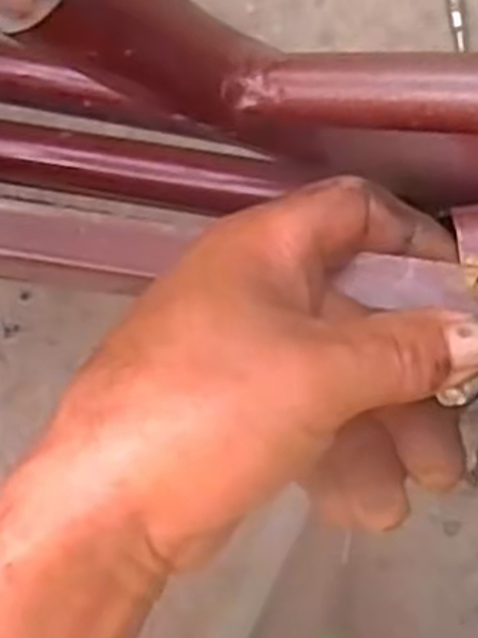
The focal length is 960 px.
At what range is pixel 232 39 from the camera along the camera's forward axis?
283mm

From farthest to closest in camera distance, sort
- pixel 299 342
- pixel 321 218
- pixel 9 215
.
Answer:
pixel 9 215 > pixel 321 218 > pixel 299 342

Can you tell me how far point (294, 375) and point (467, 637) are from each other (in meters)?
0.498

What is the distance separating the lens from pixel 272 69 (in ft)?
0.922

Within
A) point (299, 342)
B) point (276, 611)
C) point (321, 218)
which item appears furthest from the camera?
point (276, 611)

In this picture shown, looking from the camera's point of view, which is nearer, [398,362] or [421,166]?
[398,362]

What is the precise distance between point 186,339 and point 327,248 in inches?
2.38

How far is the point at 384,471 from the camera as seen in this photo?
0.858 feet

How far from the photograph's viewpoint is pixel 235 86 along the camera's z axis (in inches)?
11.13

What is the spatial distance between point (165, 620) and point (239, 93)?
0.515 m

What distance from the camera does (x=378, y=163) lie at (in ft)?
1.069

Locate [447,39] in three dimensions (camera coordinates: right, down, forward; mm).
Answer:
(152, -203, 694)

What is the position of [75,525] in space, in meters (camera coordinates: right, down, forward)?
(-0.040, 0.050, 0.234)

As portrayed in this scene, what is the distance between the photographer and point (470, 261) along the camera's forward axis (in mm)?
292

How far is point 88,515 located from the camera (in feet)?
0.767

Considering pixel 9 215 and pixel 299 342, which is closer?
pixel 299 342

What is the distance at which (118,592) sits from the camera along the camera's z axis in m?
0.252

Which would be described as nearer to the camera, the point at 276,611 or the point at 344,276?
the point at 344,276

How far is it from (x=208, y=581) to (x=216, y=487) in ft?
1.610

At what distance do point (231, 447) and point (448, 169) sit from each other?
14.8 cm

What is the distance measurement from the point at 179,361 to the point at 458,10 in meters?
0.542

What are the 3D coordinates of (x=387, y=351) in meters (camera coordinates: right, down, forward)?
(0.039, 0.008, 0.247)

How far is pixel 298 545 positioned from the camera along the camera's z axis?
69.4 cm
